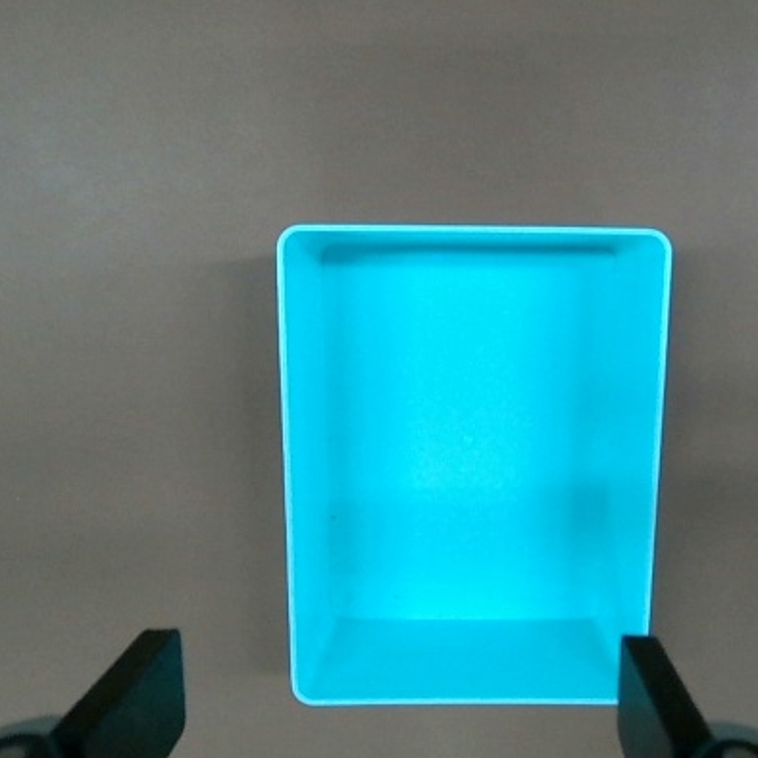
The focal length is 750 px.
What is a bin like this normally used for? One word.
Storage
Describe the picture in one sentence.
An empty, bright blue rectangular bin sits on a plain grey-brown surface, with two black gripper fingers at the bottom of the view.
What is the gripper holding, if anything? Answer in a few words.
Nothing between its jaws
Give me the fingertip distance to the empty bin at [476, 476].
40.5 centimetres
